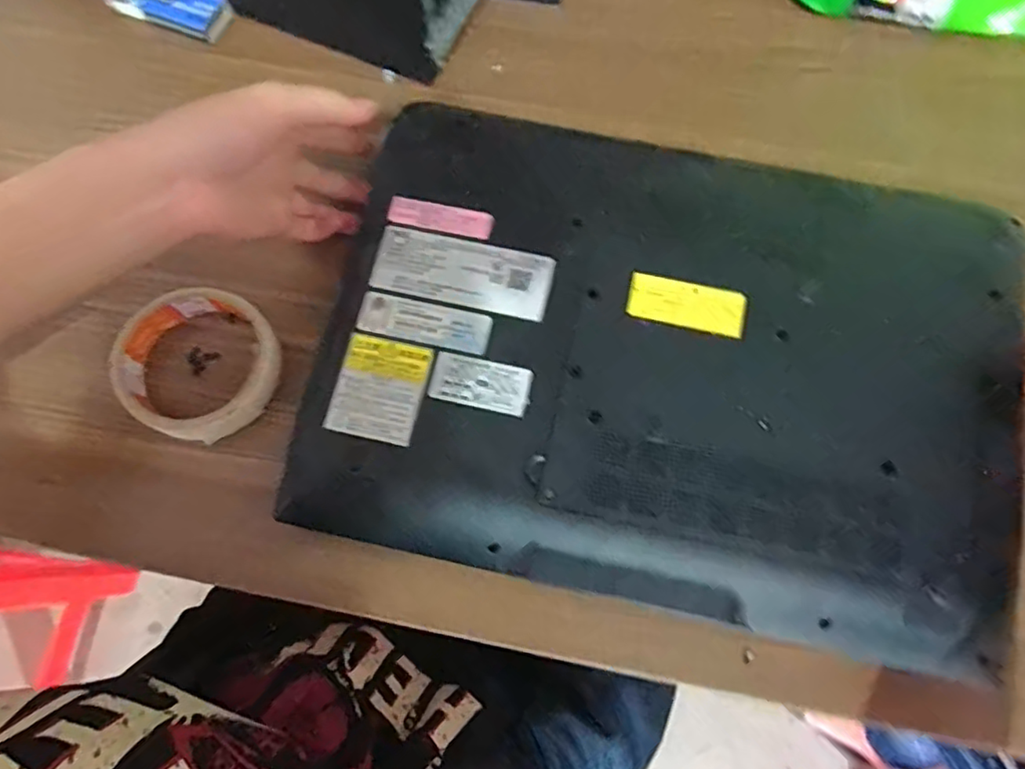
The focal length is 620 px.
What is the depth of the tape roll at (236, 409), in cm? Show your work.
Edges: (108, 363), (282, 363)
Physical size ≈ 10.2 cm
Size in the image = 282 - 108 = 174 px
Distance from the camera = focal length · physical size / size in the image = 620 · 10.2 / 174 = 36.3 cm
